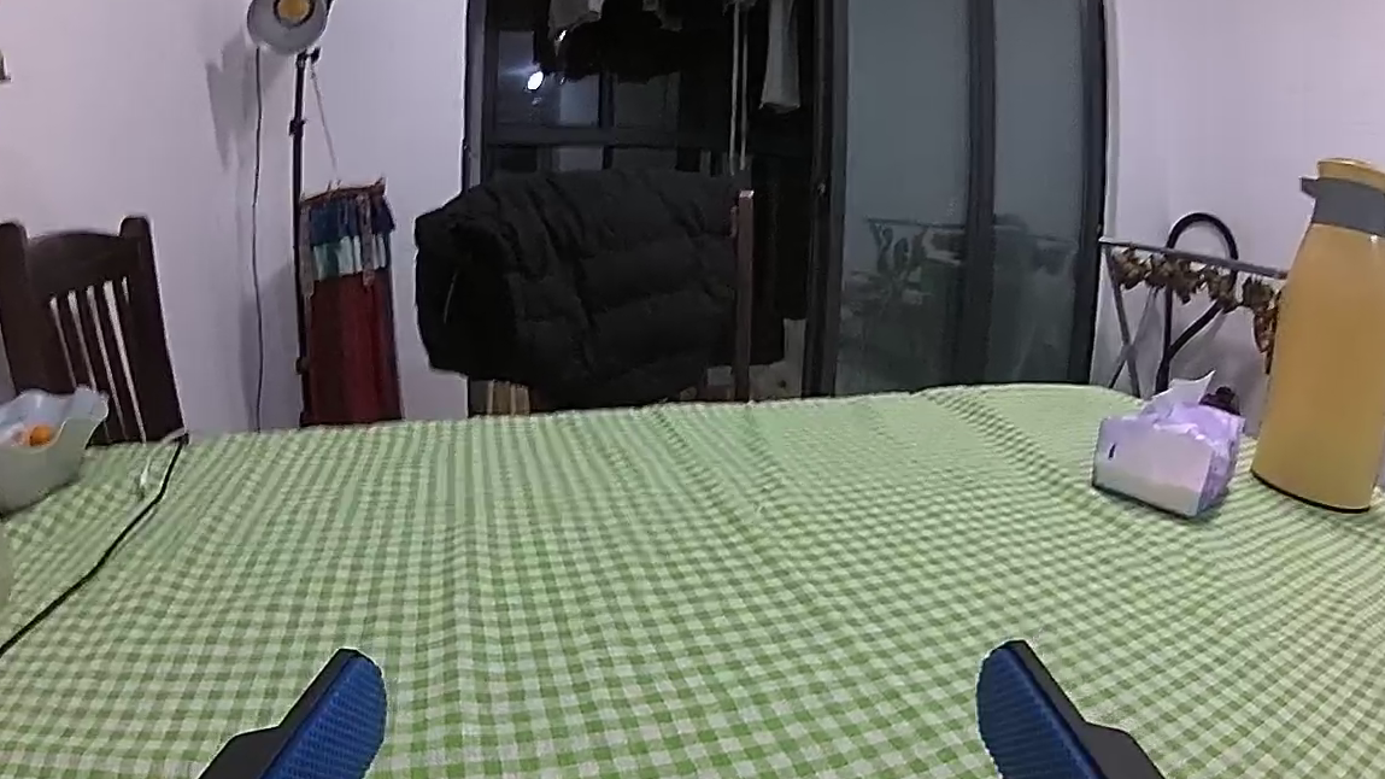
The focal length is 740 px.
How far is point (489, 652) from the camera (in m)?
0.312
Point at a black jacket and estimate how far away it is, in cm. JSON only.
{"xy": [588, 291], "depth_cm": 105.2}
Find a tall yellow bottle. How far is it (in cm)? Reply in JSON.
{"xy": [1304, 427], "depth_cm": 47.8}
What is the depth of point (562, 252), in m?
1.044
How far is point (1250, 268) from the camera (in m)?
1.723
